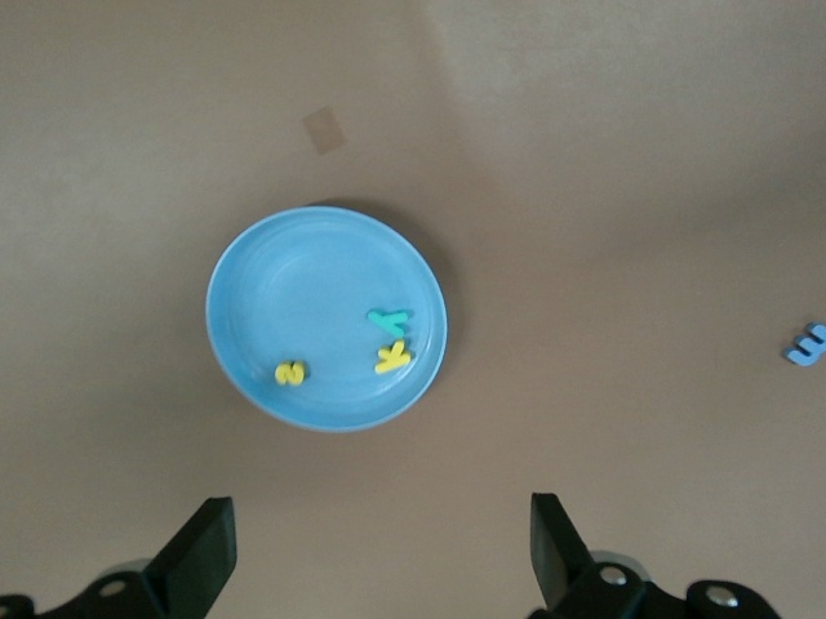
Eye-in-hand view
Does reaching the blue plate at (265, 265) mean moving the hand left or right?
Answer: Left
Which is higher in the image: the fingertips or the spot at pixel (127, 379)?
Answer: The spot at pixel (127, 379)
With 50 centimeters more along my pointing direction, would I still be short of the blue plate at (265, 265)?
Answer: No
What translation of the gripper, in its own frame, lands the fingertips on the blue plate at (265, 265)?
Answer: Left: 11.5 centimeters, up: 8.2 centimeters, forward: 25.5 centimeters
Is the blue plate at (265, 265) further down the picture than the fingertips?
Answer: No
